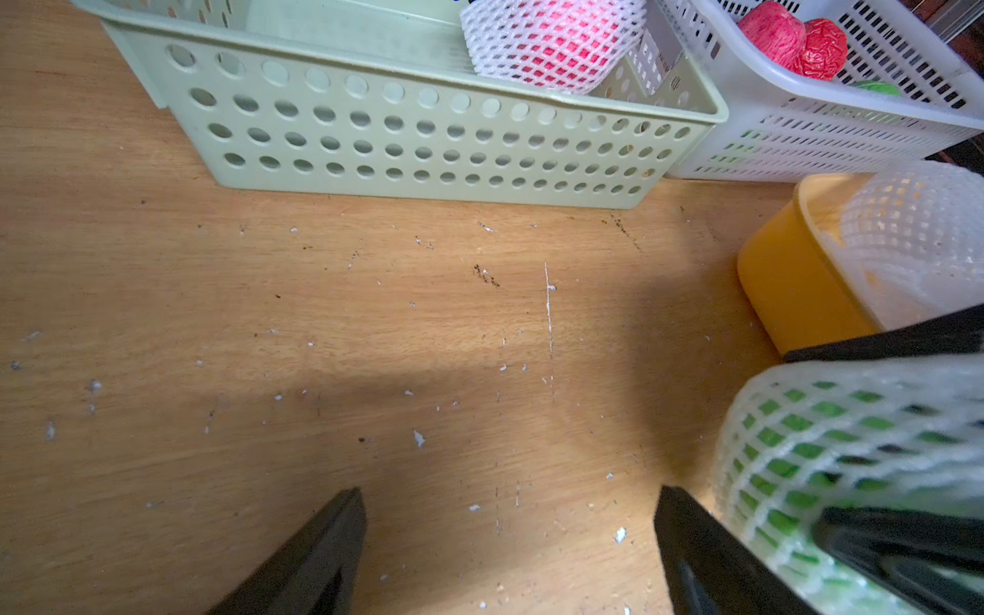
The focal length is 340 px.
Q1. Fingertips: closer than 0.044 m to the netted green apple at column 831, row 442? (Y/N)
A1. N

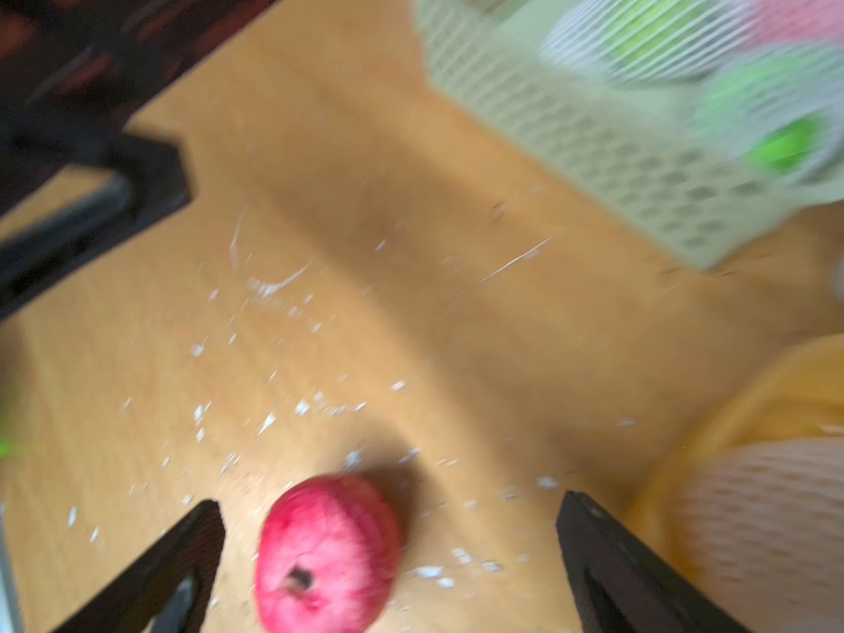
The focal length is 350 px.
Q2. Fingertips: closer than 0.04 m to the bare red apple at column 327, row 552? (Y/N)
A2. N

